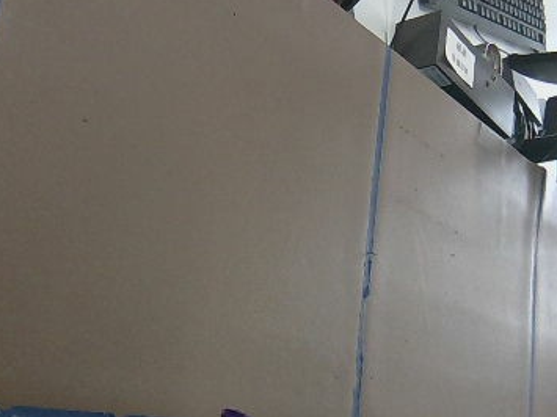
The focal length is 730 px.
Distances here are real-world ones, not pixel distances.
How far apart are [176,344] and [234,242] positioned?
95 millimetres

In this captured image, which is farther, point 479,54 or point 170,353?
point 479,54

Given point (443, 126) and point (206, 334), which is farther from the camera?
point (443, 126)

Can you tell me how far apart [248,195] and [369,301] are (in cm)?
18.6

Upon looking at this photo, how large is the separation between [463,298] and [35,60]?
1.858 ft

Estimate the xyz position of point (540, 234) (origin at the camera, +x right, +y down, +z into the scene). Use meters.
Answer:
(0.379, 0.037, 1.037)

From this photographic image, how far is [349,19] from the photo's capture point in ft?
2.36

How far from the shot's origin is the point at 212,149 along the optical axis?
561mm

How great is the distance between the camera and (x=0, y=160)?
0.43m

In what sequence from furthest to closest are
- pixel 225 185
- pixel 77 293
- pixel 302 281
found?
1. pixel 302 281
2. pixel 225 185
3. pixel 77 293

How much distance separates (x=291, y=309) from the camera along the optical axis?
0.61 meters

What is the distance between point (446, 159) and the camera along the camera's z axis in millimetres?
843

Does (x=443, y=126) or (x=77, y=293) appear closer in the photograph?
(x=77, y=293)

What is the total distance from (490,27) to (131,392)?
0.90 m

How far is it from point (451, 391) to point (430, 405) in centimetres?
4.9

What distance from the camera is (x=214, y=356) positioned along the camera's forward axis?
539mm

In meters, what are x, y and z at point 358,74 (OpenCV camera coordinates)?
(0.079, -0.132, 0.722)

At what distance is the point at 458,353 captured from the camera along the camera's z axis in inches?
32.33

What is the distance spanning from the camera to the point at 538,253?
3.364ft

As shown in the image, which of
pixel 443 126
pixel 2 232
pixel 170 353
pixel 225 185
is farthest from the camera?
pixel 443 126

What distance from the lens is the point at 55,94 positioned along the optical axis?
0.47 meters

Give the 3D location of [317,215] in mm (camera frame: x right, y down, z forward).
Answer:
(35, 6, 651)

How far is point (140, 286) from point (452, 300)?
439mm
